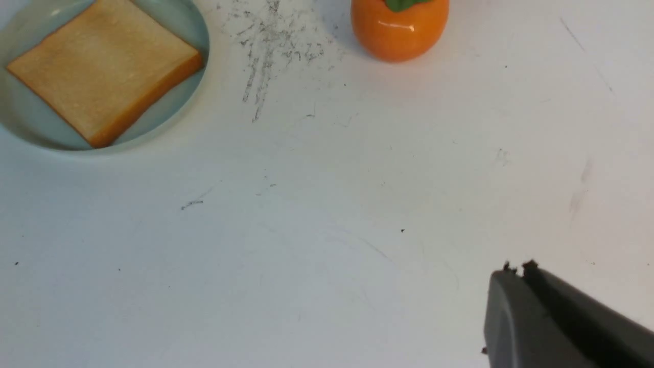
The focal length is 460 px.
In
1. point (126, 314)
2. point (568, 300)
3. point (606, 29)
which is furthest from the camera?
point (606, 29)

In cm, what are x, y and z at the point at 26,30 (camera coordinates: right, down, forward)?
(-28.3, -14.8, 42.3)

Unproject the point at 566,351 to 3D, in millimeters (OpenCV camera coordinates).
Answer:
(40, 28, 82)

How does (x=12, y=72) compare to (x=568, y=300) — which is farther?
(x=12, y=72)

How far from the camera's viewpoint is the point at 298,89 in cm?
41.9

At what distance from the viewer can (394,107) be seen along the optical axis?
1.351 feet

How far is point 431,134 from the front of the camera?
1.314 feet

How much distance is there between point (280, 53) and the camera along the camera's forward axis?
435 millimetres

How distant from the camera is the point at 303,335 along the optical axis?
1.093ft

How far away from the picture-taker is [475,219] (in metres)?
0.369

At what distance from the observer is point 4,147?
39.3 centimetres

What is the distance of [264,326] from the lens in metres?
0.335

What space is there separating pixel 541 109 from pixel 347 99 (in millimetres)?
171

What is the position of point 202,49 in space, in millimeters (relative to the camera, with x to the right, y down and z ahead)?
(-124, -132, 428)

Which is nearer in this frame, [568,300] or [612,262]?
[568,300]

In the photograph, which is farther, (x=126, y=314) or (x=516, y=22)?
(x=516, y=22)

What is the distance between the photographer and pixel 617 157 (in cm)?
39.1

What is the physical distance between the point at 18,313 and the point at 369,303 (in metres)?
0.257

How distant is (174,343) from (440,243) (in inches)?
8.25

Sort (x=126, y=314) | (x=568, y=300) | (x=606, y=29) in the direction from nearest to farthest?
(x=568, y=300) → (x=126, y=314) → (x=606, y=29)

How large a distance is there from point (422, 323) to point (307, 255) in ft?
0.323

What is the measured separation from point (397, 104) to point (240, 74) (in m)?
0.146

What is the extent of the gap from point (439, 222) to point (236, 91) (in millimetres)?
213
